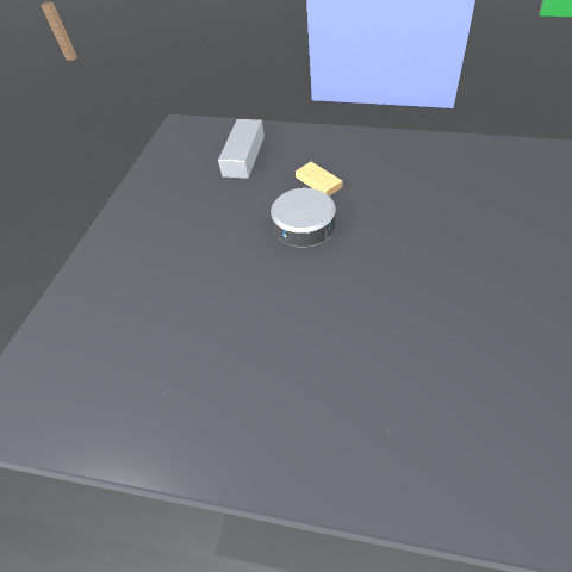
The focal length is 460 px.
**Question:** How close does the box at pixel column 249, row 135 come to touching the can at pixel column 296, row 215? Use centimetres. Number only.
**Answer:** 9.5

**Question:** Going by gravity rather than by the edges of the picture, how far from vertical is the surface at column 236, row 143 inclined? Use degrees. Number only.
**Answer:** 90

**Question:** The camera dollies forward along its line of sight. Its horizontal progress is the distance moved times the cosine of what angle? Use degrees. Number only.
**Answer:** 51

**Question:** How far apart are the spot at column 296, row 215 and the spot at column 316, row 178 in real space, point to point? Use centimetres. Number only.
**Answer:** 10.6

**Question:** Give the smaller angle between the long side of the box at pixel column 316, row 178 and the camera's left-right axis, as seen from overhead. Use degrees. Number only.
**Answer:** 49

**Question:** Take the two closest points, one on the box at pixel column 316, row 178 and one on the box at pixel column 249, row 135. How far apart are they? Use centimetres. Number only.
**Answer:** 7.2

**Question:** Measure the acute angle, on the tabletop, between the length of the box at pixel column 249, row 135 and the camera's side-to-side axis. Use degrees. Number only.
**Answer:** 79

